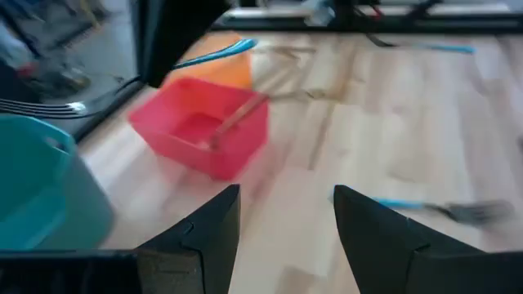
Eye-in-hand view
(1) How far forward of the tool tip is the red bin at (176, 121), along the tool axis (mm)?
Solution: about 350 mm
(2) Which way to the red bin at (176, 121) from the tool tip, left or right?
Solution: left
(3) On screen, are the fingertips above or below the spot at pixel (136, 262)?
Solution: above
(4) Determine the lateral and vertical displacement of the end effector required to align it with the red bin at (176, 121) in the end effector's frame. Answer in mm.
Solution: 162 mm to the left and 55 mm down
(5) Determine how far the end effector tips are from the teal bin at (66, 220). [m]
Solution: about 0.267 m
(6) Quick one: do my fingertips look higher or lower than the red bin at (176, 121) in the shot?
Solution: lower
